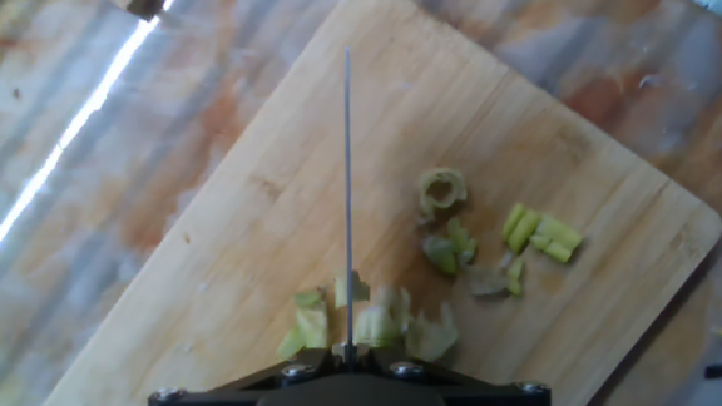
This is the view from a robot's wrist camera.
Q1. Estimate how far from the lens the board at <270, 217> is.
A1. 31.2 centimetres

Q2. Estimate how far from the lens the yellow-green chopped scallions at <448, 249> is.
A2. 30.0 centimetres

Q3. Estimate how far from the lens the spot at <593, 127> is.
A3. 29.6 centimetres

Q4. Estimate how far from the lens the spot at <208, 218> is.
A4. 31.6 centimetres

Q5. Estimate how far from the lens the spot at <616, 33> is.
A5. 31.1 centimetres

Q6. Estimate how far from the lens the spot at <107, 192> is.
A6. 34.0 centimetres

